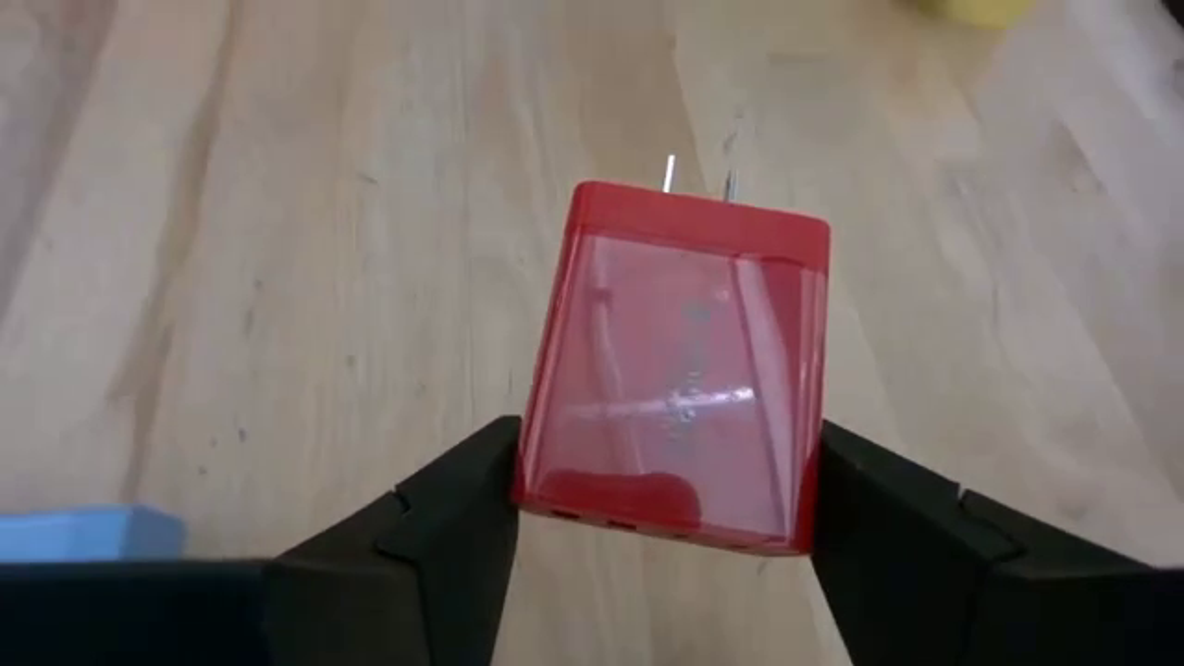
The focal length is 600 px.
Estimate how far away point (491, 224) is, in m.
0.218
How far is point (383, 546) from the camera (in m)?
0.061
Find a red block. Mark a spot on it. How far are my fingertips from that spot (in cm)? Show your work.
Where the fingertips would meet: at (653, 437), depth ≈ 10.9 cm
Red block: at (668, 446), depth ≈ 8.8 cm
Ahead = object depth − fingertip depth = 8.8 − 10.9 = -2.1 cm
Right of the fingertips ≈ 0.0 cm
Down from the fingertips ≈ -0.2 cm
Straight-line distance = √(ahead² + right² + down²) = √((-2.1)² + 0.0² + (-0.2)²) = 2.1 cm
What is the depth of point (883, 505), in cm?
7.4
